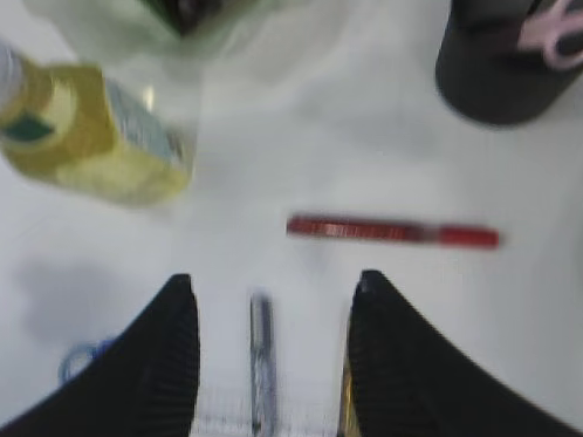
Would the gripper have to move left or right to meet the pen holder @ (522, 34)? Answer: That's right.
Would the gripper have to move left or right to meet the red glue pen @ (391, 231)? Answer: That's right.
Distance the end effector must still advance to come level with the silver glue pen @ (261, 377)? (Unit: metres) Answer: Still 0.169 metres.
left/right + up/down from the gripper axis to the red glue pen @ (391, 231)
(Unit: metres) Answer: The alignment correction needed for the red glue pen @ (391, 231) in the end effector's frame is 0.080 metres to the right and 0.114 metres down.
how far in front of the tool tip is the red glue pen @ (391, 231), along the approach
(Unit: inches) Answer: Still 8.4 inches.
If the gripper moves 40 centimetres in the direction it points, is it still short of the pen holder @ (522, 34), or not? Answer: no
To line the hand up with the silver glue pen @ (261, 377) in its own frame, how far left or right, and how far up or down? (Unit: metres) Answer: It's 0.003 metres to the left and 0.190 metres down.
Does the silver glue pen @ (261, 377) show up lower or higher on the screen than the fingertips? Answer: The silver glue pen @ (261, 377) is lower in the frame.
